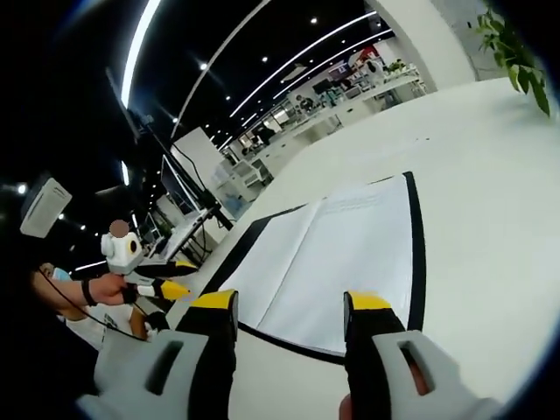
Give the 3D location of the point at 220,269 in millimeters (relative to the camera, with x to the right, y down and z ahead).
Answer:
(-183, 152, 474)

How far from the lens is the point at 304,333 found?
17.4cm

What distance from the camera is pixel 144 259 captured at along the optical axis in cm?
29.5

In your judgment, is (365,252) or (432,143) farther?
(432,143)

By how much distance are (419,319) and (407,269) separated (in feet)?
0.190

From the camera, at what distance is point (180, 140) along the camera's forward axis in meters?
3.964

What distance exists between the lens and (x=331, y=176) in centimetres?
50.9

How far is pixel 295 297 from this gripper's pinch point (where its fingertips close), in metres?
0.118

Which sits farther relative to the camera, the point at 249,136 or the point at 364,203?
the point at 249,136

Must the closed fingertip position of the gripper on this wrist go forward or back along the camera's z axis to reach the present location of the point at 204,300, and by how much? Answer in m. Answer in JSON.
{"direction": "back", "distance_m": 0.038}

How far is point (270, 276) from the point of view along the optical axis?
0.308 m

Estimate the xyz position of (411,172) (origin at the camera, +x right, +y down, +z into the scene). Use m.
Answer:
(0.234, -0.078, 0.285)

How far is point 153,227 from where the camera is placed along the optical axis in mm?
1233

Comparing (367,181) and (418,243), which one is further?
(367,181)

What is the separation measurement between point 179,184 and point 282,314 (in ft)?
1.702

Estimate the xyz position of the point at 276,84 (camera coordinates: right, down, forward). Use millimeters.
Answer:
(-336, -4220, 4945)

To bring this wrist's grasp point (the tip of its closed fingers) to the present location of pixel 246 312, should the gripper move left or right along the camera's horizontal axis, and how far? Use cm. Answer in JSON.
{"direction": "left", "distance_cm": 7.1}

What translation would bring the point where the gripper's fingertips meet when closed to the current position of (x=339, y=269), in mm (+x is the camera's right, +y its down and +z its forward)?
(63, 10, 101)

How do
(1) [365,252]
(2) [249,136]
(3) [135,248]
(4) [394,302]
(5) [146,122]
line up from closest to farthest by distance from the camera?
(4) [394,302]
(1) [365,252]
(3) [135,248]
(5) [146,122]
(2) [249,136]

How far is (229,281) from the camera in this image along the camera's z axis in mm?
386

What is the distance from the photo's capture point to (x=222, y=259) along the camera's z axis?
1.707 feet

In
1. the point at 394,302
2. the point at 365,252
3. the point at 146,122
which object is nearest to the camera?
the point at 394,302

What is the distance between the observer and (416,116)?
1.523 feet

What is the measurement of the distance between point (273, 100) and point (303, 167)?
223.08 inches

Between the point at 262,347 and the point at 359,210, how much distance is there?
0.258 metres

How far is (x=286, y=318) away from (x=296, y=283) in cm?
5.7

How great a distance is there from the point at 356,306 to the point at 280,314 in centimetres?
16.5
